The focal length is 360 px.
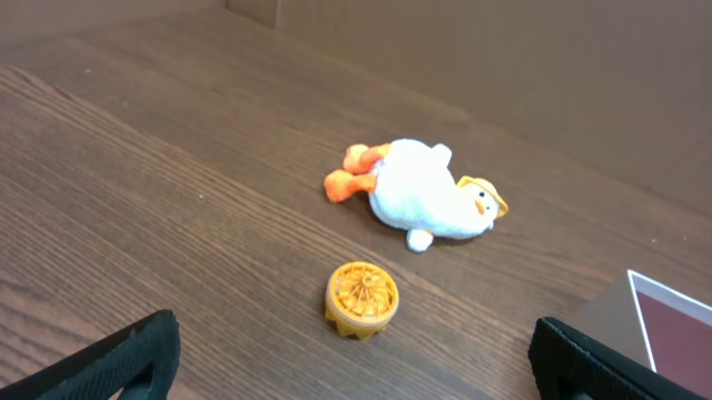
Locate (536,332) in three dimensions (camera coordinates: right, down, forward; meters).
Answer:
(0.047, 0.034, 0.093)

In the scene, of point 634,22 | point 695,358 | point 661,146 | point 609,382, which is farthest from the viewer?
point 661,146

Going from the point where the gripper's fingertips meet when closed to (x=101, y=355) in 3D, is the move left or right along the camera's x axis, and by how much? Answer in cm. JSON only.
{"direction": "left", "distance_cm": 4.8}

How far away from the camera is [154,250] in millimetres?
263

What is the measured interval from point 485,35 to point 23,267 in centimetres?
57.0

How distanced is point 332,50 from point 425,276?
46.5 cm

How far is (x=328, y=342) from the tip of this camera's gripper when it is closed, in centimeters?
16.4

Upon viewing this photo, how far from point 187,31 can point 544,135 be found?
579 millimetres

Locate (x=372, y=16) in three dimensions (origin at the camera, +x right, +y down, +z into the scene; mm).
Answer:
(23, -294, 569)

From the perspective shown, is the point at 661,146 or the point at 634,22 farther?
the point at 661,146

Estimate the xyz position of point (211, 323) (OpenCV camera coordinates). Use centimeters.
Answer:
(-9.5, 8.0, 23.5)

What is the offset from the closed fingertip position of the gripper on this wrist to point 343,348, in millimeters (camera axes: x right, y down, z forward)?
(-9, 66, 150)

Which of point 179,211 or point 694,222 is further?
point 694,222

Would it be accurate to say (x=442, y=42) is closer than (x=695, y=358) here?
No

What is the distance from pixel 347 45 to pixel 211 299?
1.638ft

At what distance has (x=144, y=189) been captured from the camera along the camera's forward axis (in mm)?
303

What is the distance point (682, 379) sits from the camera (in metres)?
0.26

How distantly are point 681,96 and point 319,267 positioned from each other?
0.52 m

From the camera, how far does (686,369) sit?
9.94 inches

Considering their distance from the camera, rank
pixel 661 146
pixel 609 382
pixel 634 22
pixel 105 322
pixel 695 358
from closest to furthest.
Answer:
pixel 609 382 → pixel 105 322 → pixel 695 358 → pixel 634 22 → pixel 661 146

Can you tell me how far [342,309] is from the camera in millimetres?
239

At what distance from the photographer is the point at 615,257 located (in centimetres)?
40.0

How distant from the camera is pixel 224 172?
34.3cm

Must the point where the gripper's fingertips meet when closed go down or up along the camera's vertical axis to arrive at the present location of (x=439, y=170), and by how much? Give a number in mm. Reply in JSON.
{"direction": "up", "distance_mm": 61}

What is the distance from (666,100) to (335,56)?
19.29 inches

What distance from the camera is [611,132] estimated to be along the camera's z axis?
523 millimetres

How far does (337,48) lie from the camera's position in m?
0.62
